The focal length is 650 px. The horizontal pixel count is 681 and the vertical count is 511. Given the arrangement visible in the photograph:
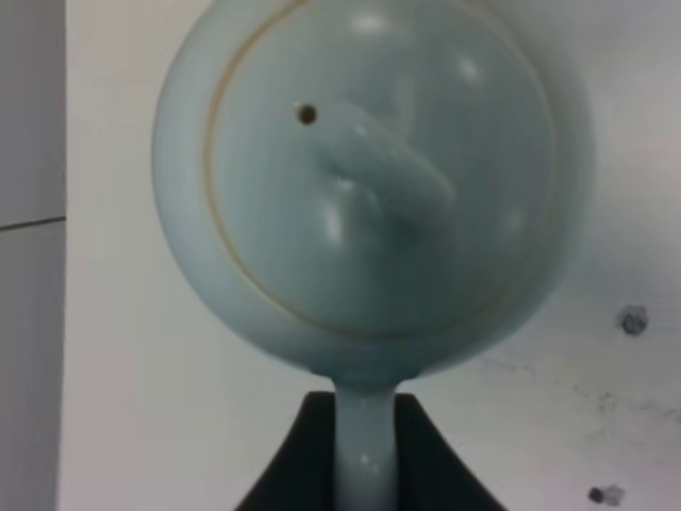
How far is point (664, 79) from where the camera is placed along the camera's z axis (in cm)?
22.4

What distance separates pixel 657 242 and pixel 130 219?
221 mm

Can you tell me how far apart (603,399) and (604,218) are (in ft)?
0.23

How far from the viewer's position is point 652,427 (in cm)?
25.1

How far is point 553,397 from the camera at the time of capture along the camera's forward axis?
0.26 m

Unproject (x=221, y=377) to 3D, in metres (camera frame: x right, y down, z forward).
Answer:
(-0.053, 0.056, 0.295)

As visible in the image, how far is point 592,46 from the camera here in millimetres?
229

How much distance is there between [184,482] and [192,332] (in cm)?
7.9

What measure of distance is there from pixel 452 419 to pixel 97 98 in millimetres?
211

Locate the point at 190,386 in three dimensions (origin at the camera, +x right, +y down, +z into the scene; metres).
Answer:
(-0.069, 0.062, 0.302)

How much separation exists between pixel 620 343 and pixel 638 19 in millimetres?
116

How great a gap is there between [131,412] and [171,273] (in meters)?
0.08

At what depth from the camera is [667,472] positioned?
0.25 metres

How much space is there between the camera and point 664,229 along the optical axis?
23.2cm

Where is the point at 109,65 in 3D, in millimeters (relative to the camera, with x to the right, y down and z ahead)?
(-101, -83, 287)

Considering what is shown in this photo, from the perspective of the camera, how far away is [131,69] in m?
0.28

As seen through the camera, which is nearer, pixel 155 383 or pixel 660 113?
pixel 660 113

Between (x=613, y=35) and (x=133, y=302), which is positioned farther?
(x=133, y=302)

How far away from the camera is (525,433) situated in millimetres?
264

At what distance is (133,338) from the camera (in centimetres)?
31.4
